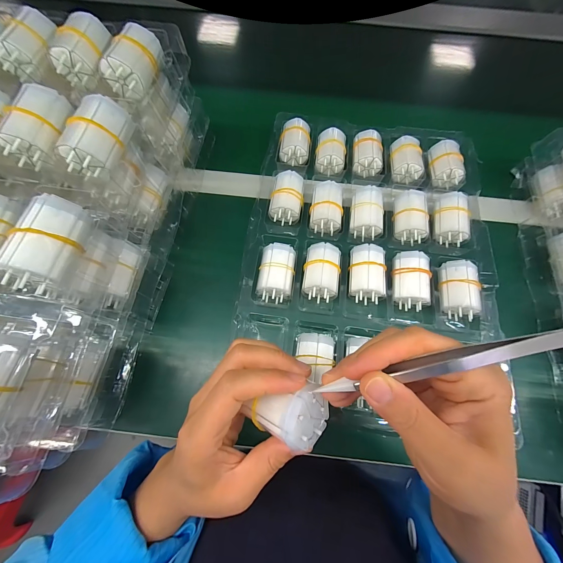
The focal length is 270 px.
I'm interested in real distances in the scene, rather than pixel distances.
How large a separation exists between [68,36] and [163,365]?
33.2 cm

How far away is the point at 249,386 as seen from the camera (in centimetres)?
15.0

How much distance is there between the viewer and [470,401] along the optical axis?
134 millimetres

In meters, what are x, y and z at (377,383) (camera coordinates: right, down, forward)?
(0.048, 0.051, 0.134)

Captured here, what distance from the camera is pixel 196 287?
35.4 cm

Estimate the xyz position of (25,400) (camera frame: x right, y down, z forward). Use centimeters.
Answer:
(-16.0, 7.4, 16.7)

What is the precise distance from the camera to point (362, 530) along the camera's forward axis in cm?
20.1

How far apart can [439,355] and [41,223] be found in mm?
253

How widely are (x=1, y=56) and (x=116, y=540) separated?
0.41 m

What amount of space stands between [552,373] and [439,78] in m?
1.47

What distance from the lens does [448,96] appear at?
1221 mm

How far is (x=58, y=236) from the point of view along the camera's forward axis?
0.18 metres

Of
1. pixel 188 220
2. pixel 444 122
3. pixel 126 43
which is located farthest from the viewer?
pixel 444 122

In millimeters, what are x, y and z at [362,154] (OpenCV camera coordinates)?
(108, -171, 358)

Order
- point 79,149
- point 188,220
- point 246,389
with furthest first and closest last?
point 188,220
point 79,149
point 246,389

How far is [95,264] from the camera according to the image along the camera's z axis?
0.22m

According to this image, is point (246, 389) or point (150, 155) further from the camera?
point (150, 155)

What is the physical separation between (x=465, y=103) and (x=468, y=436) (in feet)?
4.99

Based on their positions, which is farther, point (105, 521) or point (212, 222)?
point (212, 222)

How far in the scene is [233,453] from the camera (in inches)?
6.72

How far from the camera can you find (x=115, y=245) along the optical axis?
244 millimetres

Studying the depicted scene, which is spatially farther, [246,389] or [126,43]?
[126,43]

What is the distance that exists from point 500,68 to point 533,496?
135.4 centimetres
